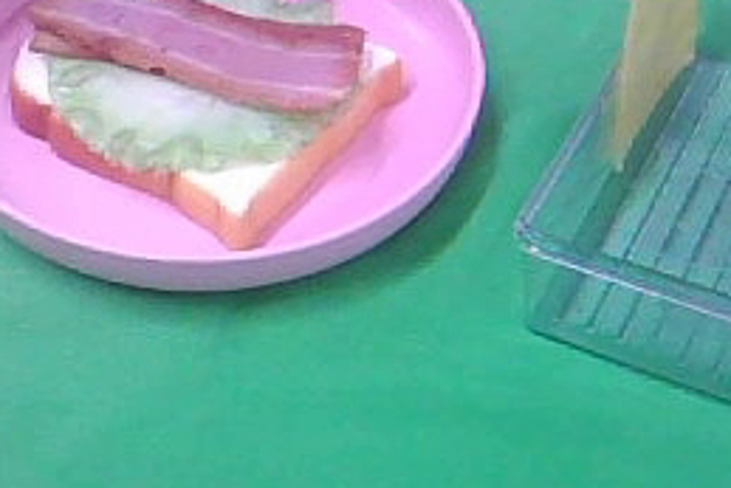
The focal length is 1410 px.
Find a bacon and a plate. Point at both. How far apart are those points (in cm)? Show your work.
Bacon: at (105, 15), depth ≈ 53.0 cm
Plate: at (100, 227), depth ≈ 49.6 cm
Offset across the image ≈ 8.3 cm
Depth offset = 53.0 − 49.6 = 3.4 cm
Distance = √(offset across the image² + depth offset²) = √(8.3² + 3.4²) = 9.0 cm
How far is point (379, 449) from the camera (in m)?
0.44
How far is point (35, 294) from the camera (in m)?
0.48
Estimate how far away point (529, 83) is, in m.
0.56
